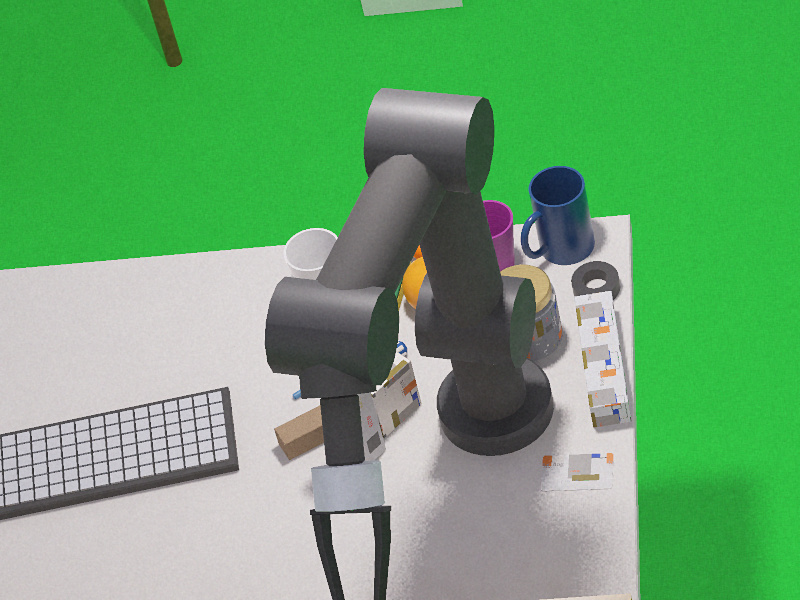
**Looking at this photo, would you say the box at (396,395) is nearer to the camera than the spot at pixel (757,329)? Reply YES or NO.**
YES.

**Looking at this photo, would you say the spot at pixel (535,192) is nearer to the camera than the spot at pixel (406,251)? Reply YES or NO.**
NO.

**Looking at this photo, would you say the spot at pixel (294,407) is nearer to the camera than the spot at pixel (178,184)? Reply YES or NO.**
YES.

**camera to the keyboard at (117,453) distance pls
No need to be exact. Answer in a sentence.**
Along the camera's viewing axis, the keyboard at (117,453) is 3.8 metres out.

